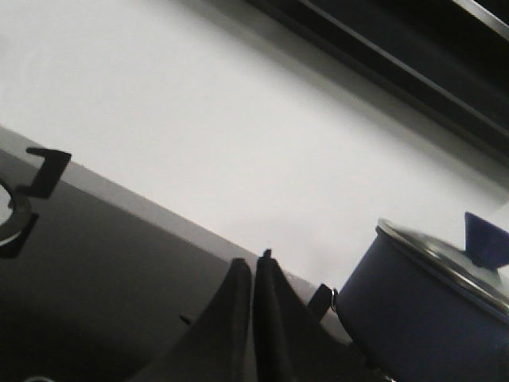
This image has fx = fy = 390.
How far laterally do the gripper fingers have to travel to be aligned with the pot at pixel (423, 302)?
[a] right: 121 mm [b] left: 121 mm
[a] right: 121 mm
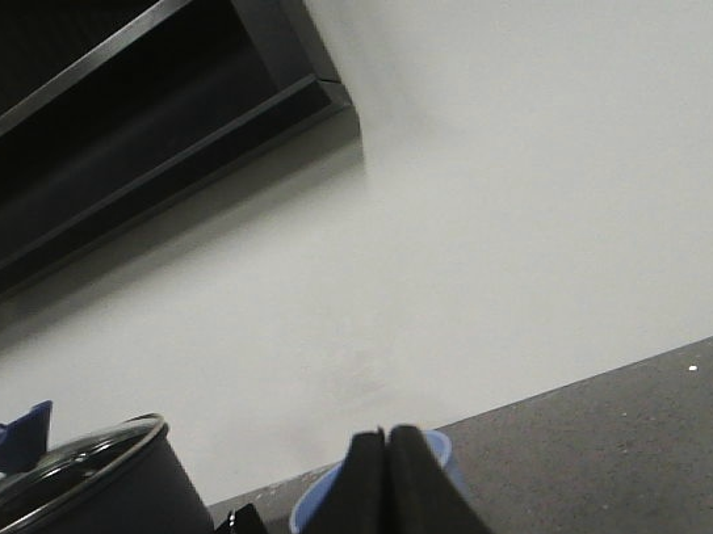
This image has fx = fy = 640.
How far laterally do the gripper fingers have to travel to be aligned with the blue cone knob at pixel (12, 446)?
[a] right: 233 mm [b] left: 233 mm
[b] left: 233 mm
